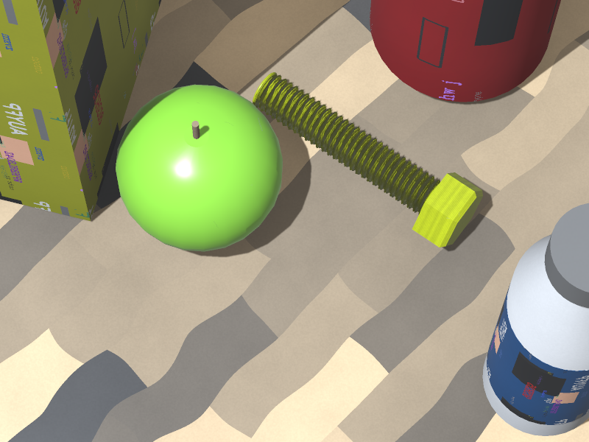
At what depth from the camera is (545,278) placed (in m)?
0.591

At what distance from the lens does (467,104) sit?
740 millimetres

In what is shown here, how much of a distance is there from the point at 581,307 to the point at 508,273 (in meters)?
0.129

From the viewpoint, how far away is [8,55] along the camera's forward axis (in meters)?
0.598

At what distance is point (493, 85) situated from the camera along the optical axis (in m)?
0.723

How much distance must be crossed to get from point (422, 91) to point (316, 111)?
0.150ft

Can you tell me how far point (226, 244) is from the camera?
27.19 inches

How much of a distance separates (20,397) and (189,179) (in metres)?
0.105

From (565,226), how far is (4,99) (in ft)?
0.634

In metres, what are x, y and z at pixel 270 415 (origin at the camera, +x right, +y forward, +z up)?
(-0.009, 0.692, -0.071)

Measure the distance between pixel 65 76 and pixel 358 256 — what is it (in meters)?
0.151

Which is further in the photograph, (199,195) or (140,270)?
(140,270)

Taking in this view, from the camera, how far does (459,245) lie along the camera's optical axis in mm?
717

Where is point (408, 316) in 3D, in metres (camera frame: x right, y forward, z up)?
(0.043, 0.707, -0.036)

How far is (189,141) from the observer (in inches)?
26.39

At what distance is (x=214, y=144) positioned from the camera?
0.671m

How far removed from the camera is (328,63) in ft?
2.448

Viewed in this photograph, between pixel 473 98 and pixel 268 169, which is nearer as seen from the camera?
pixel 268 169

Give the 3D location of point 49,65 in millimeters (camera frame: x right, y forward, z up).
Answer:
(-78, 597, 49)

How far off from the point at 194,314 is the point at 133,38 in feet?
0.353

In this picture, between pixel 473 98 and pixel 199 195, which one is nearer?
pixel 199 195
